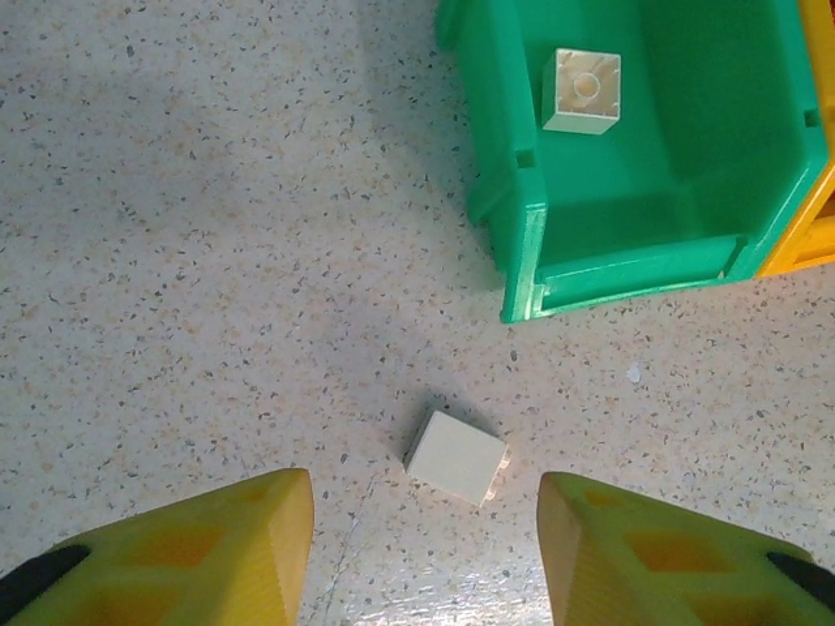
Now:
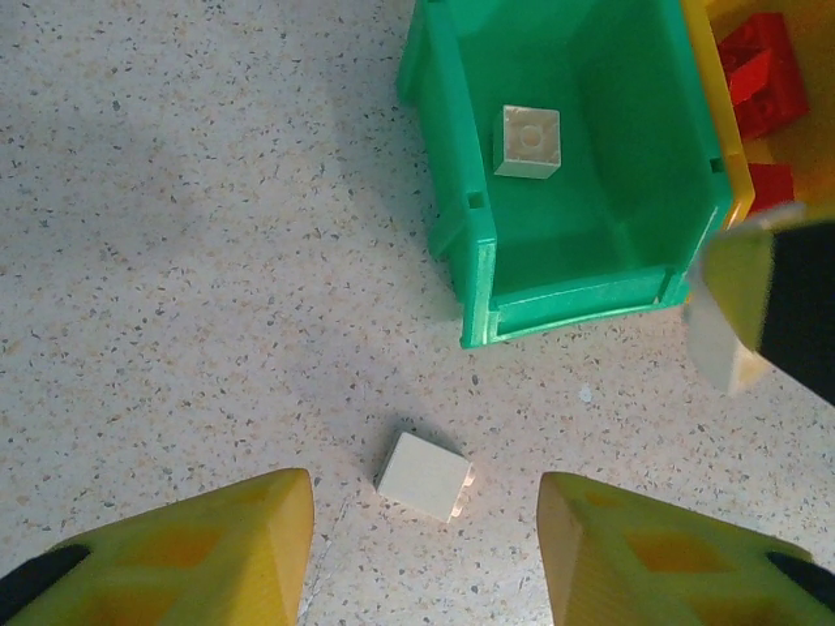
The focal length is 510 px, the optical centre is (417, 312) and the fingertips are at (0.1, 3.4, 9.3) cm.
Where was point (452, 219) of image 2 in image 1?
[495, 180]
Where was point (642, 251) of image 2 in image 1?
[710, 218]
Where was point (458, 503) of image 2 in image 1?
[492, 485]
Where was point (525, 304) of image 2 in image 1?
[574, 276]
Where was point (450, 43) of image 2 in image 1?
out of view
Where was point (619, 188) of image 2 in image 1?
[684, 146]
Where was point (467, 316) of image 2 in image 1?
[509, 288]
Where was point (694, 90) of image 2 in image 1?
[791, 25]
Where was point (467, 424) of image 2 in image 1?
[504, 403]
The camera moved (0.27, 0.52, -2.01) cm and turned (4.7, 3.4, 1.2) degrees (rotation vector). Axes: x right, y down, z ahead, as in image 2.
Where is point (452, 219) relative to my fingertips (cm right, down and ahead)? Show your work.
Match in image 1: (495, 180)
Lens distortion: small
With the camera's turn undone = (495, 180) rotated by (-4.7, -3.4, -1.2) degrees = (461, 223)
Parallax in x = 461 − 452 = 9 px, too small to triangulate
Depth by eye ≈ 23.0 cm
Right of the camera = (x − centre x) × depth / focal length = (452 − 417) × 23.0 / 510 = 1.6 cm
Down from the camera = (y − centre y) × depth / focal length = (219 − 312) × 23.0 / 510 = -4.2 cm
Offset = (right, down, depth) − fingertips = (1.6, -4.2, 23.0) − (0.1, 3.4, 9.3) = (1.5, -7.6, 13.7) cm
Between the fingers? no
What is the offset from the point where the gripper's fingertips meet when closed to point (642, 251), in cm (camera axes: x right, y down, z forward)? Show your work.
Match in image 1: (710, 218)
Lens distortion: small
With the camera's turn undone = (710, 218) rotated by (-4.7, -3.4, -1.2) degrees = (666, 257)
Parallax in x = 666 − 642 = 24 px
Pixels from centre = 666 − 417 = 249 px
Depth = (focal length × move right − pixels from centre × move ahead) / parallax = (510 × 0.27 − 249 × (-2.01)) / 24 = (137.7 − (-500.49)) / 24 = 638.19 / 24 = 26.6 cm
Right of the camera = (x − centre x) × depth / focal length = (642 − 417) × 26.6 / 510 = 11.7 cm
Down from the camera = (y − centre y) × depth / focal length = (251 − 312) × 26.6 / 510 = -3.2 cm
Offset = (right, down, depth) − fingertips = (11.7, -3.2, 26.6) − (0.1, 3.4, 9.3) = (11.6, -6.6, 17.3) cm
Between the fingers? no
